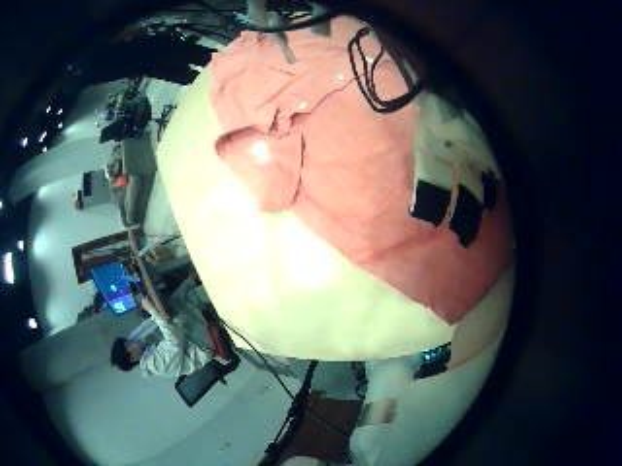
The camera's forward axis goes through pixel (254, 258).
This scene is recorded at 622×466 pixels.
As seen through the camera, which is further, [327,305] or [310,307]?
[310,307]

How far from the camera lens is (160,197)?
2.18m

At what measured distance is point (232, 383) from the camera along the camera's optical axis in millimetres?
1597

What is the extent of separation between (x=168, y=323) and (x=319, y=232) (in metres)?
1.10

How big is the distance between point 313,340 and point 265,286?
14.4 centimetres

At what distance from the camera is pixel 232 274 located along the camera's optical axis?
328mm

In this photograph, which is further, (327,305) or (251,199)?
(251,199)

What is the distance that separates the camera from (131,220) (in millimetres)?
2841

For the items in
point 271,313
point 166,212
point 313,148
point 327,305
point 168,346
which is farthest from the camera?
point 166,212

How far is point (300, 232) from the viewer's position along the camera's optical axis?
0.662 ft

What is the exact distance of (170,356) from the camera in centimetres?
81.4

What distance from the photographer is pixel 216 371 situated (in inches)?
42.07

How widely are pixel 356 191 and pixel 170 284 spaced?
2.06m

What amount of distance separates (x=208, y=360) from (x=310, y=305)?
1213 mm

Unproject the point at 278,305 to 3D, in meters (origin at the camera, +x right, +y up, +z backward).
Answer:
(0.047, -0.092, -0.270)

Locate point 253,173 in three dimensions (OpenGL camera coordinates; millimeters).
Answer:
(-1, 125, -196)

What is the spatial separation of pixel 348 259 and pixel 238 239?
196 millimetres

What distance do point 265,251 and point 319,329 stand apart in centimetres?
17.0

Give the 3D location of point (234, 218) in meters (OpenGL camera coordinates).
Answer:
(-0.038, 0.077, -0.271)

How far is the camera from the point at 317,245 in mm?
192

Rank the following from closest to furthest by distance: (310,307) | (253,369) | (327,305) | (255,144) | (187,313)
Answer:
(255,144)
(327,305)
(310,307)
(187,313)
(253,369)

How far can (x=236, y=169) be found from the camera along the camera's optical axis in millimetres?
204

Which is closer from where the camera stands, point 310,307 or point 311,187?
point 311,187
